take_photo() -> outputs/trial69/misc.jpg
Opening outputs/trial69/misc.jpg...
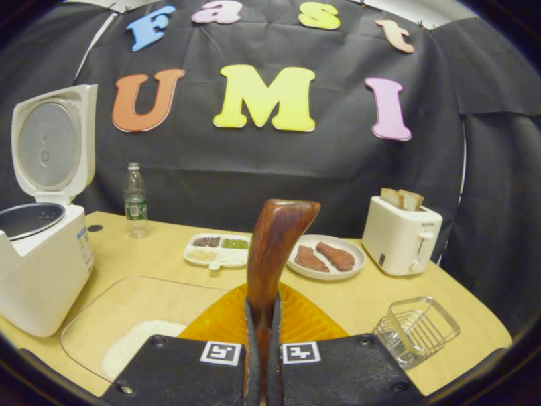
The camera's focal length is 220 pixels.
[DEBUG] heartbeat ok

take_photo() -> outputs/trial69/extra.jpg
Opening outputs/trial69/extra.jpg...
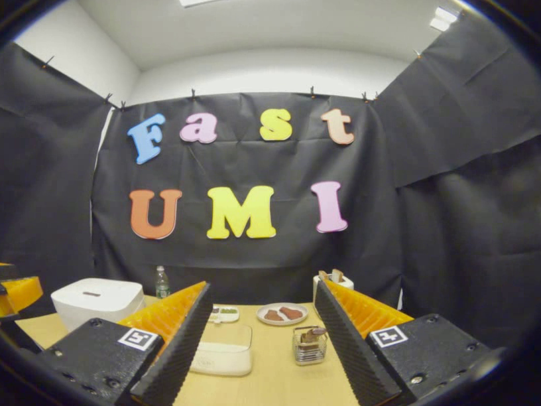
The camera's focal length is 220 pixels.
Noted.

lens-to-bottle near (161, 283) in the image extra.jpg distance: 736 millimetres
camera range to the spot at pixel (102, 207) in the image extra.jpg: 933 millimetres
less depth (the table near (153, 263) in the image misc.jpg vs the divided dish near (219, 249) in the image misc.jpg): the table
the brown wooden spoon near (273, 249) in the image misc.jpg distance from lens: 99 millimetres
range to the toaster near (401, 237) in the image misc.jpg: 377 millimetres
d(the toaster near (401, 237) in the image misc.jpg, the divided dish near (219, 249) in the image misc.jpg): 413 millimetres
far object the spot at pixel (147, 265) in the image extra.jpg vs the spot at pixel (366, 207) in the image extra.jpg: the spot at pixel (366, 207) in the image extra.jpg
